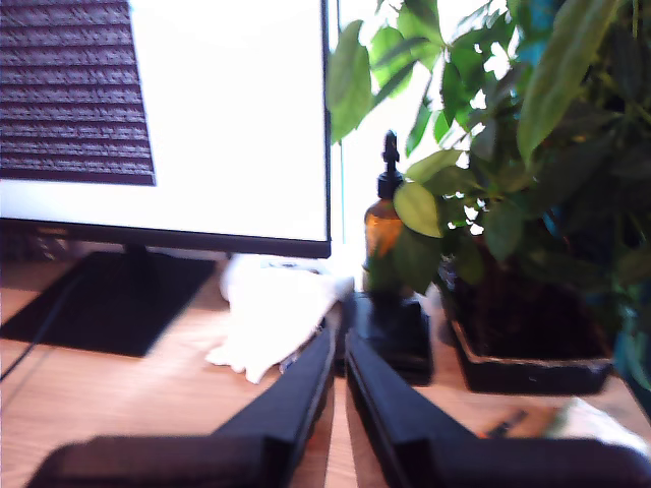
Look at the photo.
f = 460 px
distance camera the plant @ (509, 153)
I need it in cm.
33.2 cm
Is point (506, 223) less than 20 cm out from the lens?
no
Under 19 cm from the camera, point (533, 350)?
no
